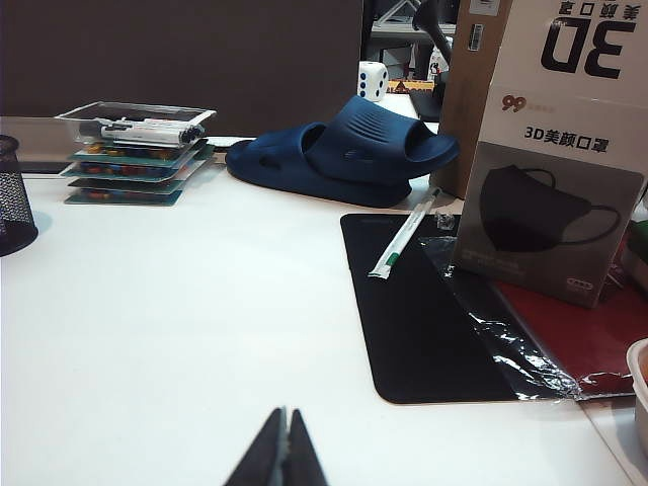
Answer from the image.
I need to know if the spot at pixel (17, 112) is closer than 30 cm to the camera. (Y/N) N.
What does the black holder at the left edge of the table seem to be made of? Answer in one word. Mesh
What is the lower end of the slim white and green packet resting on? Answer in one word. Mat
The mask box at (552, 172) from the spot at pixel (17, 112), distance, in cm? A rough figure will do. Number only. 76
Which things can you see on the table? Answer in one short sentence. There is a blue slipper, a mask box, a black mat, a thin white packet, a stack of clear trays, a black mesh holder and a white die.
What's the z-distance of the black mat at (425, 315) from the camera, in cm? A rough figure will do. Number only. 38
